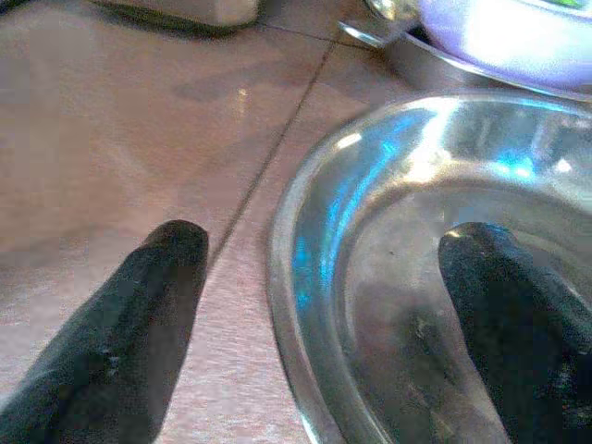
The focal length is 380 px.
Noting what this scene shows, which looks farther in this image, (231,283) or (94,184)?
(94,184)

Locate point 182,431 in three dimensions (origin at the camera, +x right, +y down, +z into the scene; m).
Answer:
(-0.031, 0.056, 0.098)

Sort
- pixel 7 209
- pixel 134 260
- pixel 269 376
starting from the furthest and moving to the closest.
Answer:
pixel 7 209 → pixel 269 376 → pixel 134 260

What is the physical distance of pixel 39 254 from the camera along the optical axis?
128 millimetres

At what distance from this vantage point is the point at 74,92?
18.4 cm

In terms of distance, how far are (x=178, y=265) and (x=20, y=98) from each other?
162 millimetres

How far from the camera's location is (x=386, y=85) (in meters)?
0.212

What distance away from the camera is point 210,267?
13.1cm

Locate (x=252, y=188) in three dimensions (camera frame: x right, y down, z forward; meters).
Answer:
(-0.019, -0.014, 0.156)

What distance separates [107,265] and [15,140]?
0.083 meters

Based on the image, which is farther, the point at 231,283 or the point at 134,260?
the point at 231,283

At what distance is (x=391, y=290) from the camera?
0.414 feet

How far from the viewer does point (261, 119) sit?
0.606ft

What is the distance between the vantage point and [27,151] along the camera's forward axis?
0.516 ft

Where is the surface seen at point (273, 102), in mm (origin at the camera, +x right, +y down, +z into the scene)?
(-13, -63, 195)

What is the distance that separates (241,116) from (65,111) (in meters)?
0.083

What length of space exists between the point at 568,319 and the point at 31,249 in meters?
0.153

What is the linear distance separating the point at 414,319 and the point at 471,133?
78 mm

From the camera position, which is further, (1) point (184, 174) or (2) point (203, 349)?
(1) point (184, 174)

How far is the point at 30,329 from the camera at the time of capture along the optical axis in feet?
0.366

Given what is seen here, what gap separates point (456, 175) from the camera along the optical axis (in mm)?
151

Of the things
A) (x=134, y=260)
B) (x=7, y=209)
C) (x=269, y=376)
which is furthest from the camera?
(x=7, y=209)

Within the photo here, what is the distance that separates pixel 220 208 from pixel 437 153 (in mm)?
89
